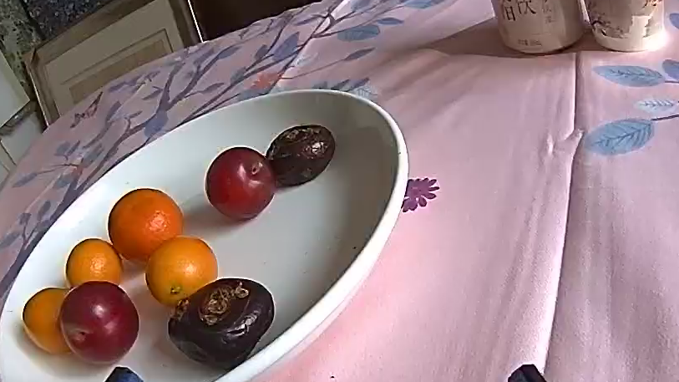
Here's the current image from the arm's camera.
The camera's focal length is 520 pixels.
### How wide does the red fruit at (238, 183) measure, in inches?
1.5 in.

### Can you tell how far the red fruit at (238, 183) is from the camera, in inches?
10.6 in.

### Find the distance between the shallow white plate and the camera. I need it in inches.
9.9 in.

